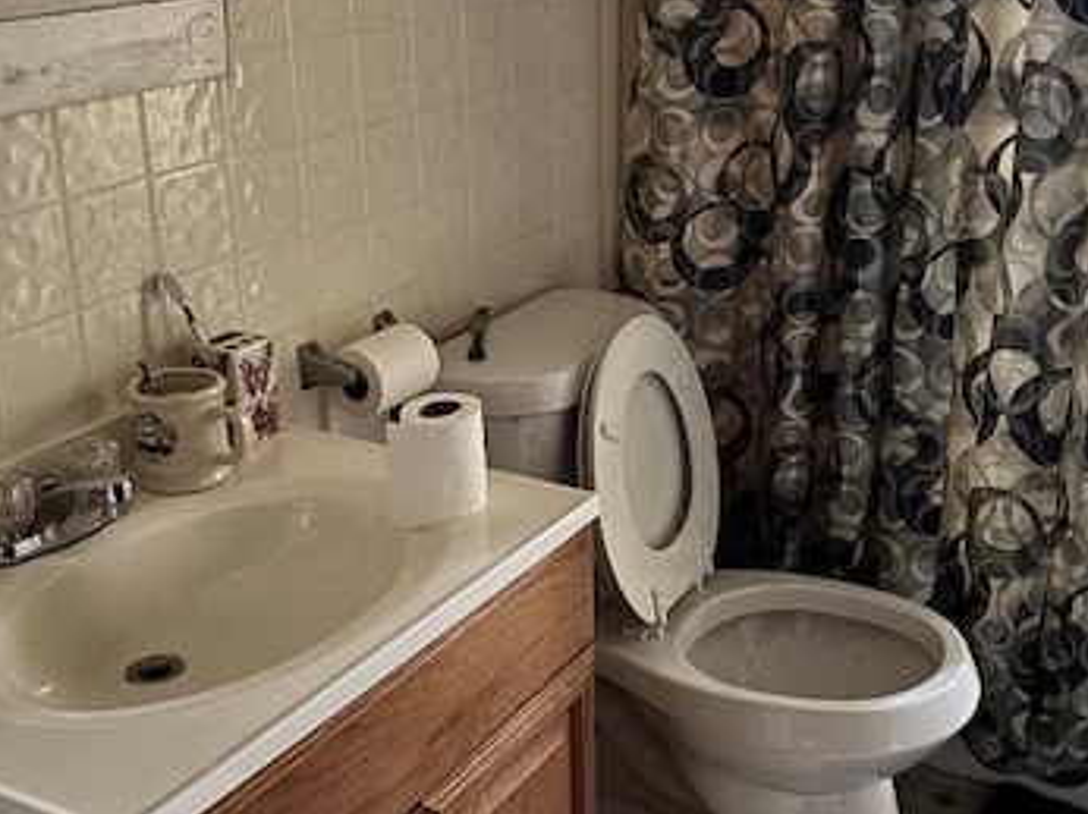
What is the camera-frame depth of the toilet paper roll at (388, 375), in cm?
189.3
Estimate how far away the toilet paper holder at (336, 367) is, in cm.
189.2
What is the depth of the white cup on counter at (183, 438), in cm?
162.9
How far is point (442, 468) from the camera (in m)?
1.57
